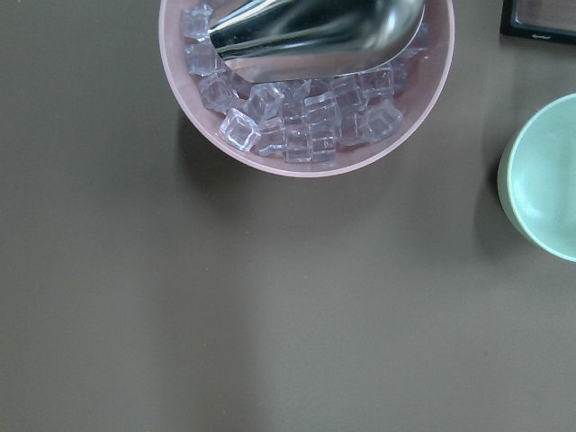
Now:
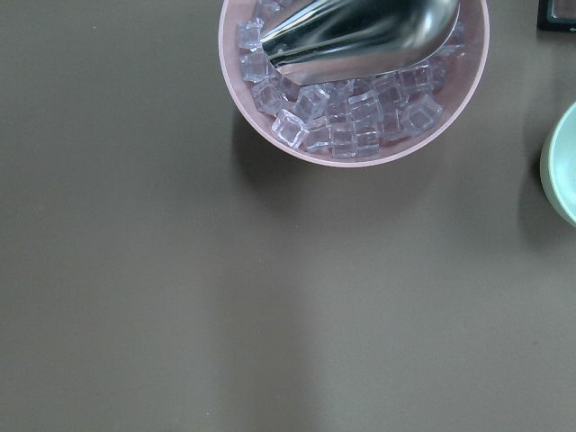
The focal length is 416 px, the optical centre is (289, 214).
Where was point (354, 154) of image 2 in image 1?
[309, 159]
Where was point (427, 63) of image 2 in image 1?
[389, 65]
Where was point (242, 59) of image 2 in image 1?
[188, 50]
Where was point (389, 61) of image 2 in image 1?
[348, 62]
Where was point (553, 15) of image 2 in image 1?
[517, 20]
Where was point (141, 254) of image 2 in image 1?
[73, 261]
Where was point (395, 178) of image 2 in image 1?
[352, 184]
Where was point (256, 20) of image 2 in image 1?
[204, 6]
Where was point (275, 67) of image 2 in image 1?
[224, 61]
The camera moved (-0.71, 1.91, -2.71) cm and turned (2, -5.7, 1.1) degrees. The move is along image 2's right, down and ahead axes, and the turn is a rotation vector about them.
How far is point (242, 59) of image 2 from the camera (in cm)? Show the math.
Same point in image 1: (188, 50)
Lens distortion: small
Without the rotation = (188, 50) rotated by (-2, 5.7, -1.1) degrees = (229, 71)
Shift in x = 229 − 242 = -13 px
Pixels from centre = 229 − 289 = -60 px
Depth = (focal length × move right − pixels from centre × move ahead) / shift = (416 × (-0.71) − (-60) × (-2.71)) / (-13) = (-295.36 − 162.6) / (-13) = -457.96 / (-13) = 35.2 cm
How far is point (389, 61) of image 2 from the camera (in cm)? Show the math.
Same point in image 1: (348, 62)
Lens distortion: small
Without the rotation = (348, 62) rotated by (-2, 5.7, -1.1) degrees = (387, 74)
Shift in y = 74 − 61 = 13 px
Pixels from centre = 74 − 214 = -140 px
Depth = (focal length × move down − pixels from centre × move ahead) / shift = (416 × 1.91 − (-140) × (-2.71)) / 13 = (794.56 − 379.4) / 13 = 415.16 / 13 = 31.9 cm
